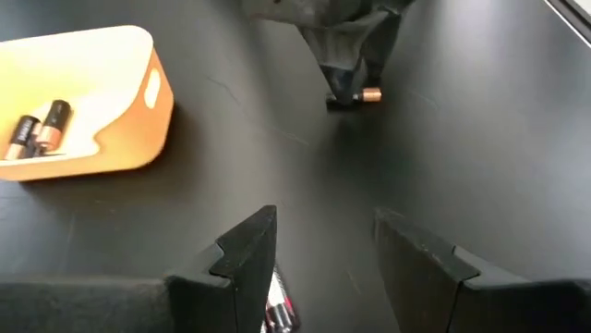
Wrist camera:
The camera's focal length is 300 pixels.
Which way and how far, horizontally and vertically, to line the fingers up with the dark battery @ (x=282, y=320)? A rough figure will do. Say it as you would aloud.
=> Left one inch and down four inches.
So how far away from us is the orange tray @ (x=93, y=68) in this picture? A rough figure will do. Say it as you would aloud.
=> Ten inches.
lateral offset of the orange tray from the gripper fingers? A rough figure will do. Say it as you would aloud.
=> Left eight inches.
Estimate the camera's range to the dark battery @ (x=282, y=320). A rough figure will do. Say it as you would aloud.
=> Seven inches.
